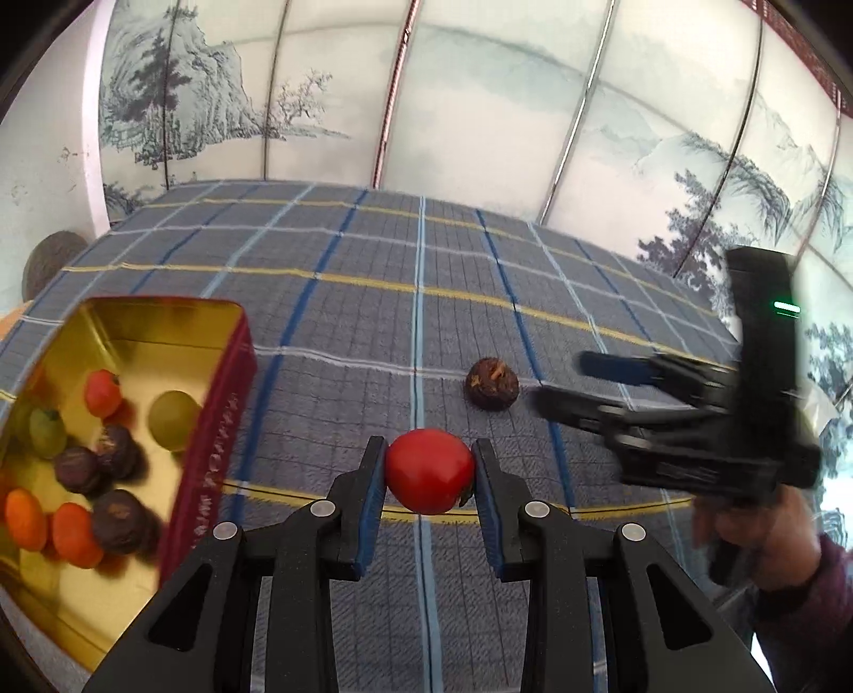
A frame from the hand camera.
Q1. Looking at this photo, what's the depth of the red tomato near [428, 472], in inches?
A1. roughly 4.0 in

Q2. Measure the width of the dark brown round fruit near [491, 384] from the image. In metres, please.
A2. roughly 0.040 m

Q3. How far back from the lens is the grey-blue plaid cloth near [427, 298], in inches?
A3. roughly 12.3 in

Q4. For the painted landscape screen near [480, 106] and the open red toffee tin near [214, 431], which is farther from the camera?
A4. the painted landscape screen

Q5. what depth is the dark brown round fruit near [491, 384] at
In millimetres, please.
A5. roughly 224 mm

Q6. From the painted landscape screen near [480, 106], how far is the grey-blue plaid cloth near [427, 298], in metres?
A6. roughly 0.697 m

